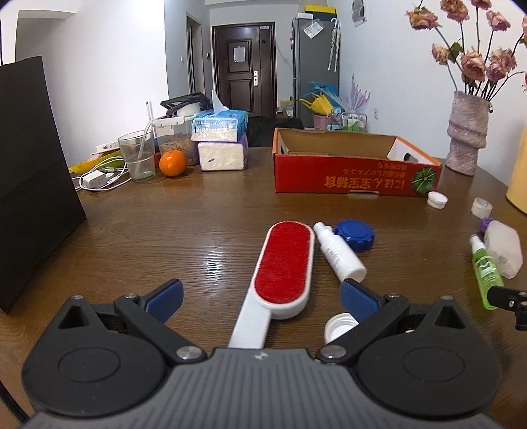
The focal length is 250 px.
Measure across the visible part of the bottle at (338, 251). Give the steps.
True size ≈ 2.8 cm
Endpoints: (327, 260), (348, 245)
Size in the image = √((348 - 327)² + (260 - 245)²) = 26 px
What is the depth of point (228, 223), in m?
0.355
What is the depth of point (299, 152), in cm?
61.1
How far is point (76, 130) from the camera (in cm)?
246.4
